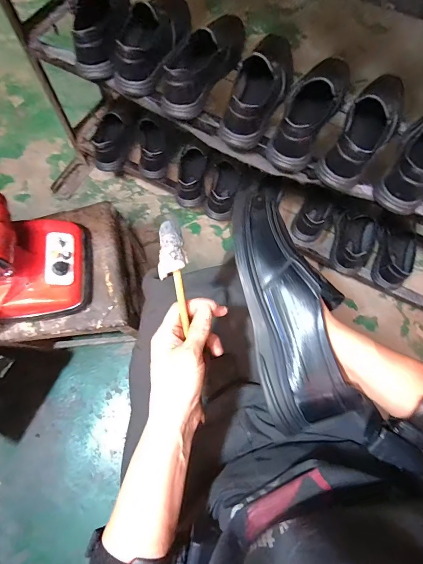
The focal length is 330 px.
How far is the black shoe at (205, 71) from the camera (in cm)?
65.6
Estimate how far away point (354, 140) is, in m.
0.572
